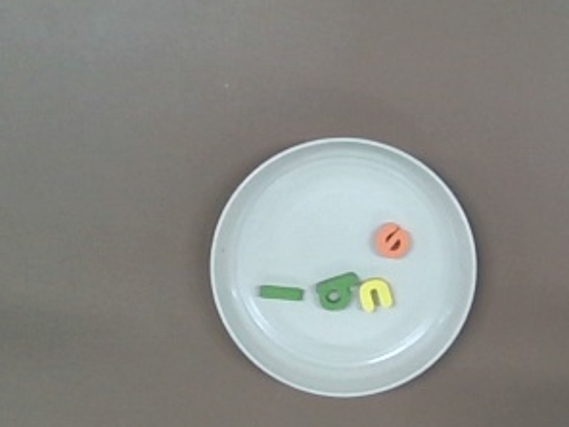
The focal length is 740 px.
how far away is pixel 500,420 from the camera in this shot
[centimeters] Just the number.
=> 57.8
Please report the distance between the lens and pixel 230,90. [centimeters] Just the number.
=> 57.1
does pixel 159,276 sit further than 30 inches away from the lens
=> no
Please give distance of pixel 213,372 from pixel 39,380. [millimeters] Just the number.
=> 142
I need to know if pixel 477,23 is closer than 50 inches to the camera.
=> yes
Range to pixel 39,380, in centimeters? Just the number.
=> 62.7
